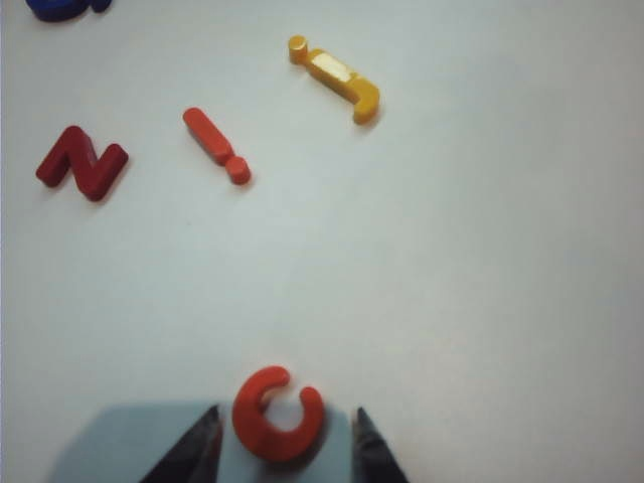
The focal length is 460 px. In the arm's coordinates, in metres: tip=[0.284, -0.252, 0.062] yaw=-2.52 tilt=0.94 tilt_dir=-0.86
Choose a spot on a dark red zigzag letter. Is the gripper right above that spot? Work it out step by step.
Dark red zigzag letter: at (72, 151)
Spot straight below the gripper: (305, 431)
Error right in the image ≈ -0.080 m
Error up in the image ≈ 0.083 m
Image right, in the arm's axes = (cos(yaw), sin(yaw)) = (cos(-2.52), sin(-2.52)) = (-0.813, -0.582)
Image up, in the arm's axes = (-sin(yaw), cos(yaw)) = (0.582, -0.813)
Move = error right × image right + error up × image up = -0.080 × (-0.813, -0.582) + 0.083 × (0.582, -0.813) = (0.113, -0.021) m
Target = tip + move = (0.284, -0.252) + (0.113, -0.021) = (0.397, -0.273) m
Distance to move = √(0.113² + (-0.021)²) = 0.115 m
Lined up (within 0.02 m)? 0.115 ≥ 0.02, so no
